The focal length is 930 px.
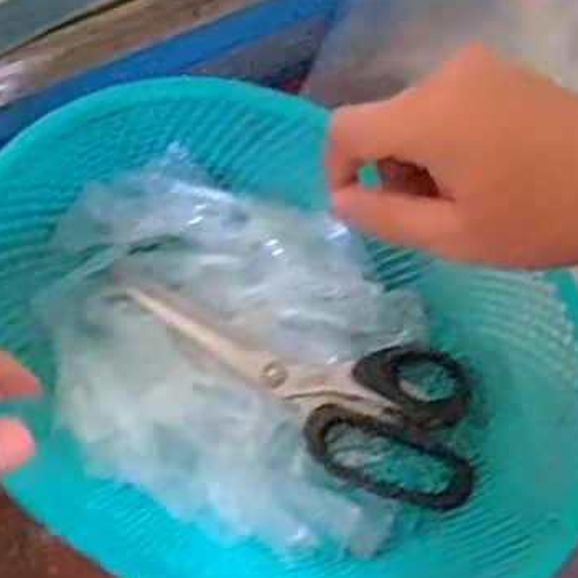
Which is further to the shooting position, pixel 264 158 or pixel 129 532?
pixel 264 158

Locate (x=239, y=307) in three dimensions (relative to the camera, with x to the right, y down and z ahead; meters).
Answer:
(-0.027, 0.010, 0.516)

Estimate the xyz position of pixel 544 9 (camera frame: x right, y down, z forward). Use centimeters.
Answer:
(15.3, -16.7, 54.3)

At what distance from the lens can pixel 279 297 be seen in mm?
514

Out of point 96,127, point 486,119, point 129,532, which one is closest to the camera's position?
point 486,119

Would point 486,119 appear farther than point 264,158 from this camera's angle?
No

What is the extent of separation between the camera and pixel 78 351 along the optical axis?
0.495m

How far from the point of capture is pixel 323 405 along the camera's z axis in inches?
19.59

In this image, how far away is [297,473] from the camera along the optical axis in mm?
486

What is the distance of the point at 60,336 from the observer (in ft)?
1.629

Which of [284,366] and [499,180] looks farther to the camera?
[284,366]

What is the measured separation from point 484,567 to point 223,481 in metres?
0.138

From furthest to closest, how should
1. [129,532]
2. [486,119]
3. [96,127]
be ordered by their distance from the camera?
[96,127] → [129,532] → [486,119]

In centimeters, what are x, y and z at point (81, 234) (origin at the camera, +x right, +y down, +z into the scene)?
(-10.9, -2.9, 49.5)

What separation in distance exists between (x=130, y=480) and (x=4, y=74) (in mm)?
230

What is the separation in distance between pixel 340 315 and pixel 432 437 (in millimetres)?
80

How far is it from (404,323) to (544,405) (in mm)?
98

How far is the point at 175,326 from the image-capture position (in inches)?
20.16

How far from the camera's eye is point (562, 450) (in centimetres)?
42.3

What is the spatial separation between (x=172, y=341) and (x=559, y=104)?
26.5 centimetres

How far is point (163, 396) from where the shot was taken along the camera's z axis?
1.627 feet

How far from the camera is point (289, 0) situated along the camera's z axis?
532 millimetres
